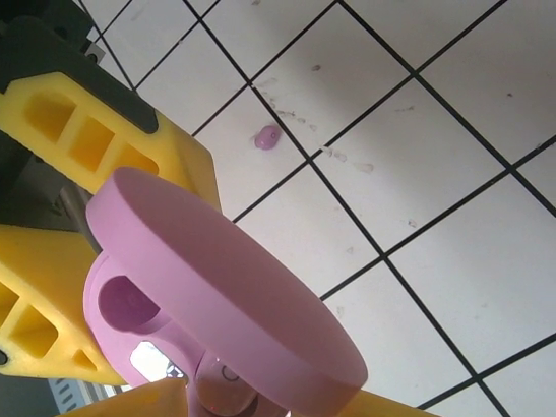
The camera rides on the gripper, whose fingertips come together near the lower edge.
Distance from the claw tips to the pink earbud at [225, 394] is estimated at 0.3 cm.
